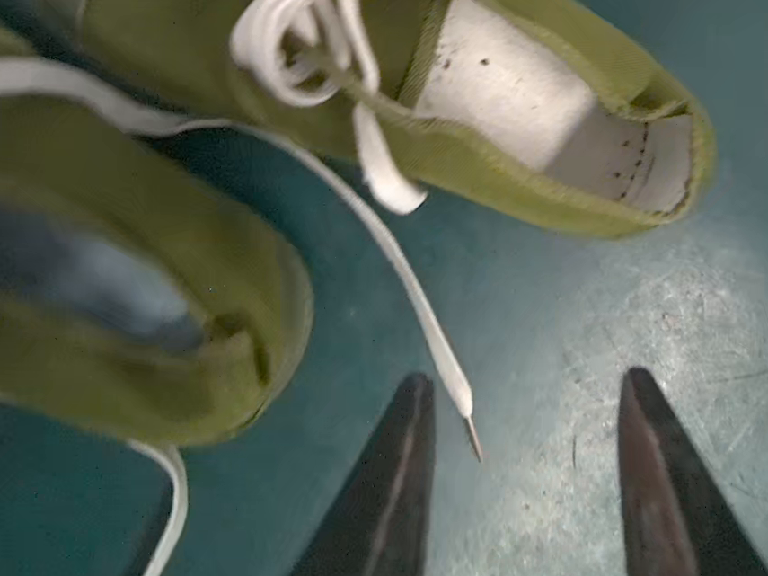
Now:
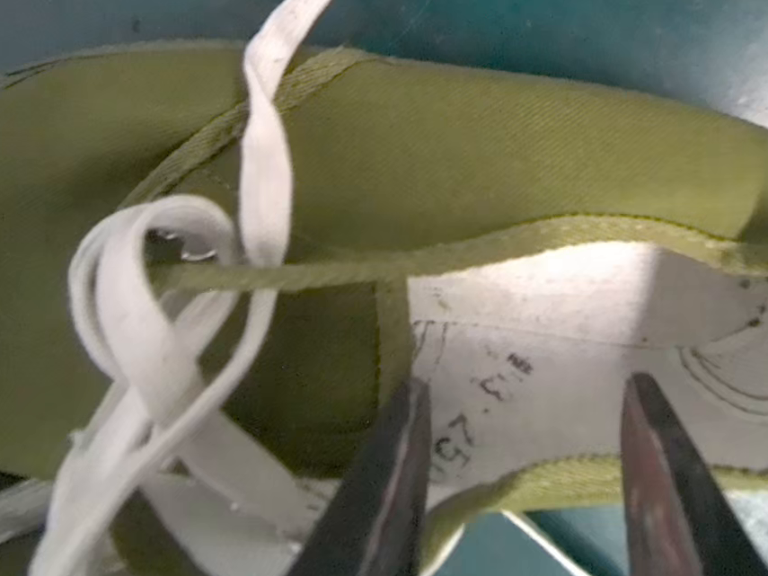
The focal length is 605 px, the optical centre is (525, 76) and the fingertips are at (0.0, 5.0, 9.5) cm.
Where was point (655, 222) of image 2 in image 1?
[593, 64]
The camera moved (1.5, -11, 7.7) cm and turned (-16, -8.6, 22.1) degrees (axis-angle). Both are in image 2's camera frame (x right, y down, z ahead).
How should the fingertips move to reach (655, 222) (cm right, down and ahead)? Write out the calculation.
Match in image 1: (593, 64)
Lens distortion: small
Corrected for the turn = (593, 64) rotated by (16, 8.6, -22.1) degrees = (647, -155)
Shift in y = -155 − 222 = -377 px
Pixels from centre = -155 − 76 = -231 px
Depth = (focal length × move down − pixels from centre × move ahead) ÷ shift = (605 × (-11) − (-231) × 7.7) ÷ (-377) = (-6655 − (-1778.7)) ÷ (-377) = -4876.3 ÷ (-377) = 12.9 cm
Right of the camera ≈ 2.8 cm
Down from the camera ≈ 2.9 cm
Offset = (right, down, depth) − fingertips = (2.8, 2.9, 12.9) − (0.0, 5.0, 9.5) = (2.8, -2.1, 3.4) cm
If I closed now, would that point be between the fingertips? no
